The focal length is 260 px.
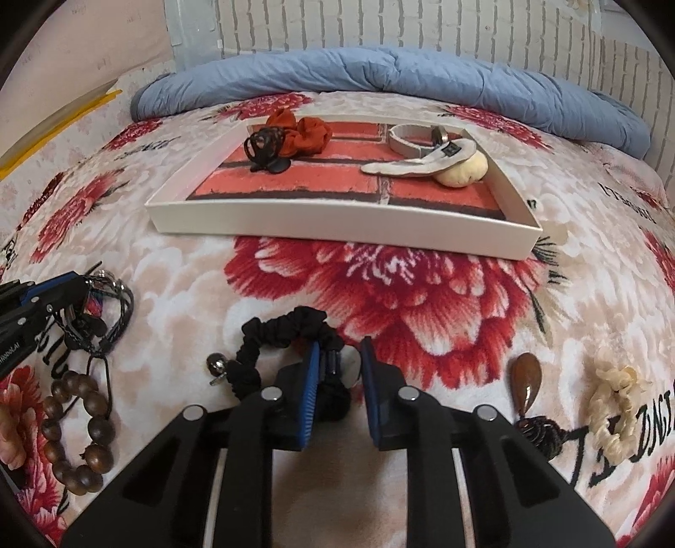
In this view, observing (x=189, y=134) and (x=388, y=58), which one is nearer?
(x=189, y=134)

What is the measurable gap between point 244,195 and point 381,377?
21.5 cm

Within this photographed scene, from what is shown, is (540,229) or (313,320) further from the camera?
(540,229)

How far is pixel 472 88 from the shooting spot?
1.620 ft

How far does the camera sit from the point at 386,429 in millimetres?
64

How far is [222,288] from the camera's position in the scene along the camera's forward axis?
0.546 ft

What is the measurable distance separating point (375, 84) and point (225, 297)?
0.70m

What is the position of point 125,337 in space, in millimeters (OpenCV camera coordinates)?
(-155, 45, 139)

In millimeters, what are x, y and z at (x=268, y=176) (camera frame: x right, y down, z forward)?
(-74, -107, 256)

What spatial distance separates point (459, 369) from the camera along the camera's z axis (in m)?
0.13

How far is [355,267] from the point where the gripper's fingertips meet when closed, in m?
0.07

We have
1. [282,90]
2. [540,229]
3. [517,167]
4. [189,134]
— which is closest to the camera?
[540,229]

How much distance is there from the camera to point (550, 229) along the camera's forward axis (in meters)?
0.20

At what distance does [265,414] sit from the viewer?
0.218ft

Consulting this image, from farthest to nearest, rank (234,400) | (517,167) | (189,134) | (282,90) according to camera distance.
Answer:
(282,90) → (189,134) → (517,167) → (234,400)

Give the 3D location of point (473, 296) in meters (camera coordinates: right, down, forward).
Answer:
(0.092, 0.014, 0.159)

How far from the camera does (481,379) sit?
0.400 ft

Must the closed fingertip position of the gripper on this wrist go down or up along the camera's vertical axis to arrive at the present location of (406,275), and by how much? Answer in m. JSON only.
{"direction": "up", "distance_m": 0.037}

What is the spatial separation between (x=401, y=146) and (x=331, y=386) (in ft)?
0.90

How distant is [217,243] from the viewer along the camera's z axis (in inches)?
7.72

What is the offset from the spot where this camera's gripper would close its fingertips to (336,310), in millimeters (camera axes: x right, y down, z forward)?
(-2, -16, 26)

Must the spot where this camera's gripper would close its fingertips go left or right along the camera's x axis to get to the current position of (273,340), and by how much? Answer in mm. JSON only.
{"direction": "left", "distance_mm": 35}

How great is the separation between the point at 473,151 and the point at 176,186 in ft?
0.97

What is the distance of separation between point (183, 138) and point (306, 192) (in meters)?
0.41

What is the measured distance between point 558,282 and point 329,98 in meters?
0.60

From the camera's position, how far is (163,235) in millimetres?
206
